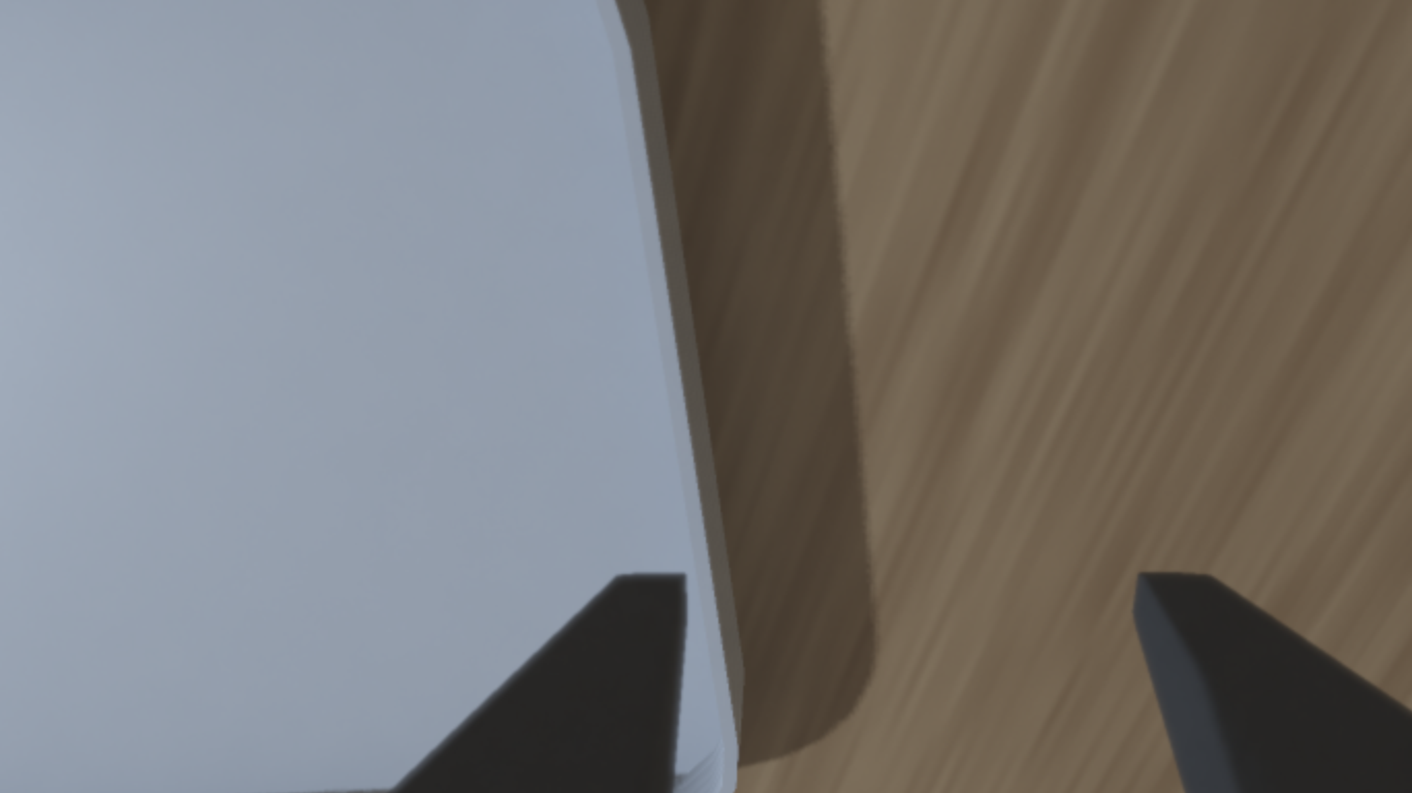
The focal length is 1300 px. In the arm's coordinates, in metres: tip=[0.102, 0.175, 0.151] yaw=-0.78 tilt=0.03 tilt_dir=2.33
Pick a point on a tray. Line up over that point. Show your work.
Tray: pixel (263, 356)
Spot straight below the gripper: (870, 195)
Gap right in the picture ~ -0.097 m
Gap up in the picture ~ -0.027 m
Picture right, in the arm's axes = (cos(yaw), sin(yaw)) = (cos(-0.78), sin(-0.78)) = (0.711, -0.703)
Picture up, in the arm's axes = (-sin(yaw), cos(yaw)) = (0.703, 0.711)
Move = gap right * picture right + gap up * picture up = -0.097 * (0.711, -0.703) + (-0.027) * (0.703, 0.711) = (-0.088, 0.049) m
Goal = tip + move = (0.102, 0.175) + (-0.088, 0.049) = (0.014, 0.224) m
Distance to move = sqrt((-0.088)**2 + 0.049**2) = 0.101 m
Already lined up (within 0.02 m)? 0.101 >= 0.02, so no
